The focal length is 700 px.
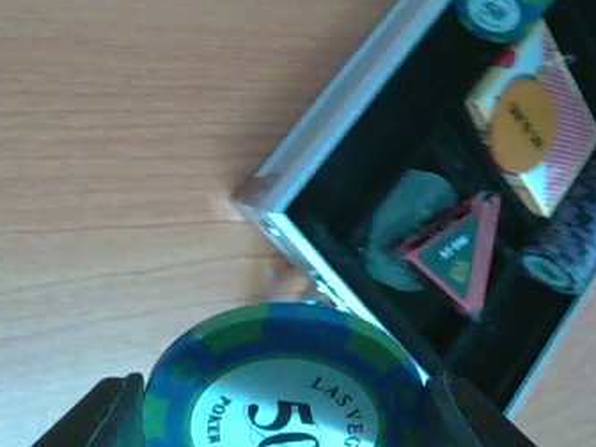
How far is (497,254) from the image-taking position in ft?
1.26

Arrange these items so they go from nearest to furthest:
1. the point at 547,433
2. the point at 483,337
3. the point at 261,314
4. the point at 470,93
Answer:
the point at 261,314
the point at 470,93
the point at 483,337
the point at 547,433

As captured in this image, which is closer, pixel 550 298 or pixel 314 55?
pixel 314 55

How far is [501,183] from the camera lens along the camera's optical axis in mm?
378

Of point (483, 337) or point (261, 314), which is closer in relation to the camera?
point (261, 314)

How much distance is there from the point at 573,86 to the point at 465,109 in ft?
0.26

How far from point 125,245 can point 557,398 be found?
1.080 feet

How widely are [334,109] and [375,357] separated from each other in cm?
21.6

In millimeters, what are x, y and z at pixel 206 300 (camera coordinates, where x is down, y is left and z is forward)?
(33, 40, 305)

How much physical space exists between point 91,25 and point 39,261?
91mm

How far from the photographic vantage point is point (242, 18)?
28.8 centimetres

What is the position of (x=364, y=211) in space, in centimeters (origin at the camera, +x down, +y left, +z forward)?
(-0.6, -3.1, 32.3)

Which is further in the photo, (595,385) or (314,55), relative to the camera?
(595,385)

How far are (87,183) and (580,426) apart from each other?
1.295ft

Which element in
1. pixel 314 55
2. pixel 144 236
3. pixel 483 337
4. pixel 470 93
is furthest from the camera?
pixel 483 337

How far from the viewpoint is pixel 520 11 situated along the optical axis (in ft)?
1.08

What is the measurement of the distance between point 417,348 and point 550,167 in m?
0.13

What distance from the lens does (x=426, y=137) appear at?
1.099 feet

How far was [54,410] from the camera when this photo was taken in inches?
10.81

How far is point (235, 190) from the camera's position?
0.993ft

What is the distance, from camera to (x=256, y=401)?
96mm

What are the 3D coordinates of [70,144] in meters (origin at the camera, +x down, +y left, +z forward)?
(-0.030, 0.086, 0.258)

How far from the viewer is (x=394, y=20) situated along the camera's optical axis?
32.1cm
